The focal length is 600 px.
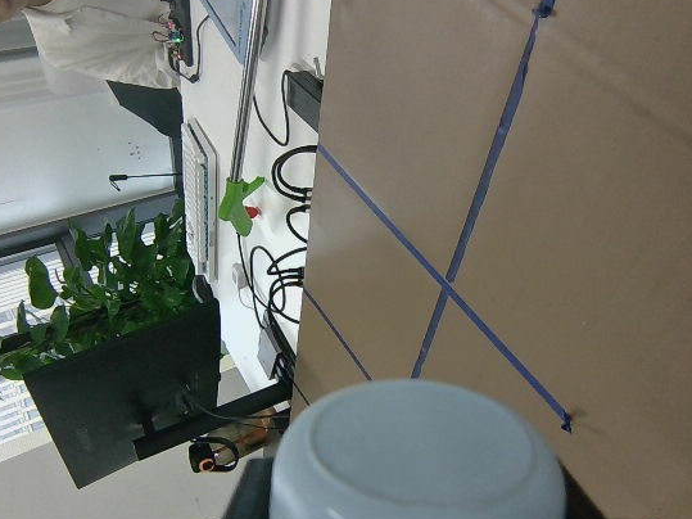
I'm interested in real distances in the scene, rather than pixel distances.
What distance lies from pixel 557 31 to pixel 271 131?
24.93 inches

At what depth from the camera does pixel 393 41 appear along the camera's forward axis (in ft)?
1.649

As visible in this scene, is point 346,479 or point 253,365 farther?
point 253,365

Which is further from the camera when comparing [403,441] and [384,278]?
[384,278]

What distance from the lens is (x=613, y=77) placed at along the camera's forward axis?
1.124 feet

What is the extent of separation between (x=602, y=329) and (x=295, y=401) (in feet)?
2.333

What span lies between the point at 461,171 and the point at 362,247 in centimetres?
20.3

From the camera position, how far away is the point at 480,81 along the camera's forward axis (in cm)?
43.2

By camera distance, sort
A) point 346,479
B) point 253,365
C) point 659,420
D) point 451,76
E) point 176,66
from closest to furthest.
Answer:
1. point 346,479
2. point 659,420
3. point 451,76
4. point 176,66
5. point 253,365

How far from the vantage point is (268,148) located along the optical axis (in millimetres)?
973

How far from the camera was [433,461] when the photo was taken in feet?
0.367

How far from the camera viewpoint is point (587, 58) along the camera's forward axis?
0.353m

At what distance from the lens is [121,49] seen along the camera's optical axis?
4.506 feet

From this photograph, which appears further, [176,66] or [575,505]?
[176,66]

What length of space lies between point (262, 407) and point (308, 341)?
1.184ft

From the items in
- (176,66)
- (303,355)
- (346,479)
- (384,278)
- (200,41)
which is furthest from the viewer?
(176,66)

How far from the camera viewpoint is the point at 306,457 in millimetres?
113

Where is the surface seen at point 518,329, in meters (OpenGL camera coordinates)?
(0.139, -0.057, -0.480)

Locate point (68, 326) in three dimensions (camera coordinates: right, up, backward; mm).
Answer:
(-1298, -316, -2816)

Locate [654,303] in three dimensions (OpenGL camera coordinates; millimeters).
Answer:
(190, -27, -364)

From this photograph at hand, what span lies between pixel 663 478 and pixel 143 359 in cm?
82.6

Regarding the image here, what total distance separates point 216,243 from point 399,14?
101.7 centimetres

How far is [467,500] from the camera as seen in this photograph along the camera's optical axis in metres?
0.103
